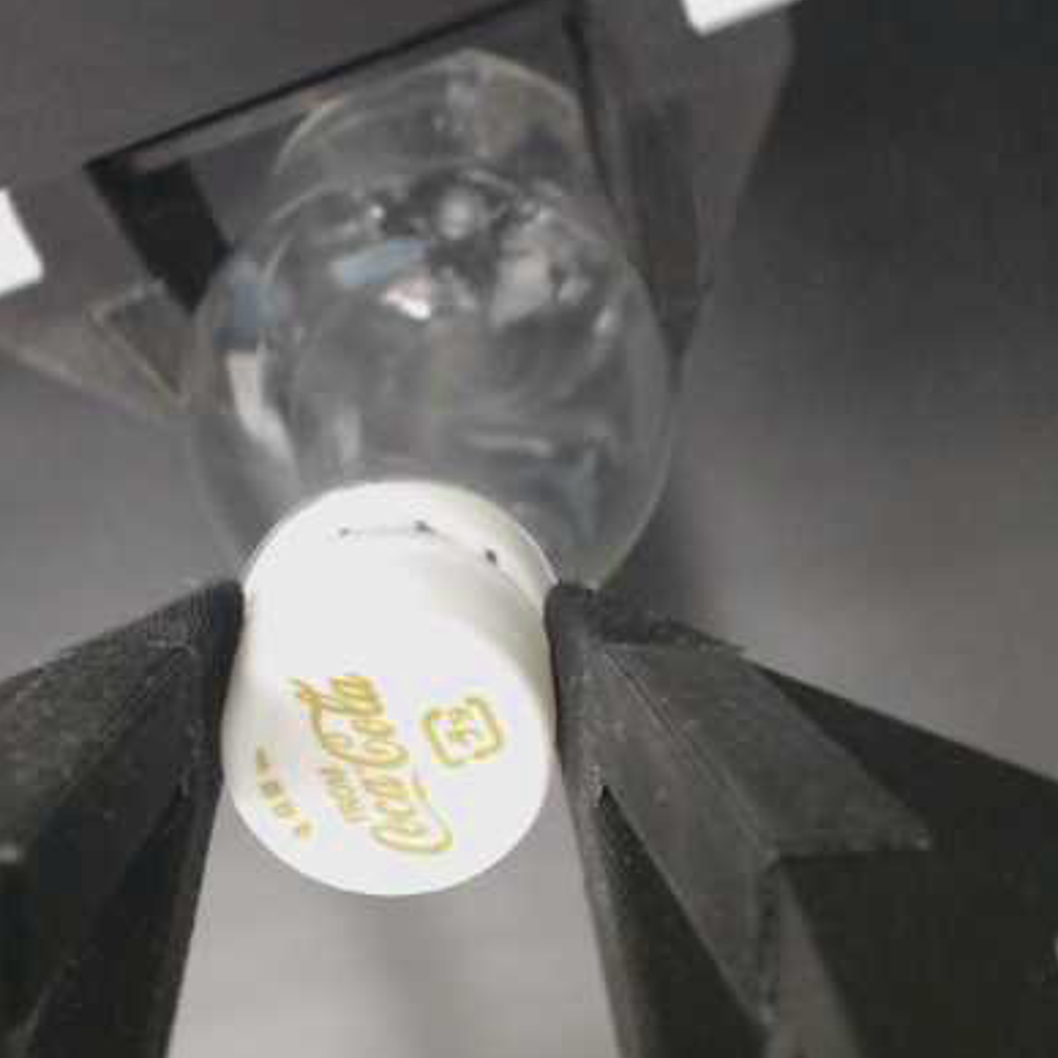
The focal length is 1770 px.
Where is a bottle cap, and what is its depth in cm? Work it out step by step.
Location: (391, 715)
Edges: (387, 484), (387, 895)
Size in the image = 895 - 484 = 411 px
Actual size ≈ 4.1 cm
Depth = focal length · actual size / size in the image = 1770 · 4.1 / 411 = 17.7 cm
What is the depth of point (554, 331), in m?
0.218
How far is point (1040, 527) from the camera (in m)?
0.359
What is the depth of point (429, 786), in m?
0.170
